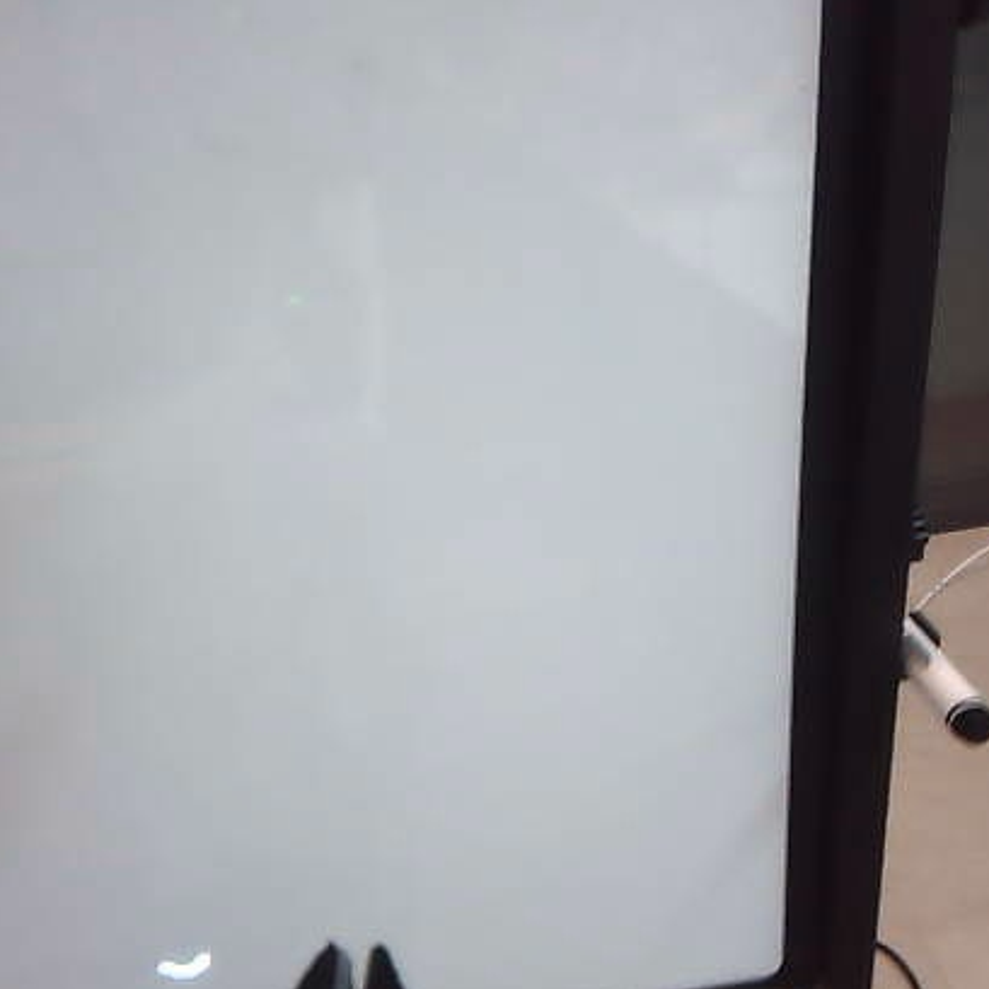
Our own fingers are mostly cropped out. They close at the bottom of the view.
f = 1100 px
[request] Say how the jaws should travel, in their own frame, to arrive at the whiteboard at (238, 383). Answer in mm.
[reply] 71 mm to the left, 67 mm down and 276 mm forward
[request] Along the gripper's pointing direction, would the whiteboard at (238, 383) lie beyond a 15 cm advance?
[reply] Yes
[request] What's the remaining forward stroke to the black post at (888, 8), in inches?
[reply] 11.8 in
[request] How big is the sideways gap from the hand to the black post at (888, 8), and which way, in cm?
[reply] 13.0 cm to the right
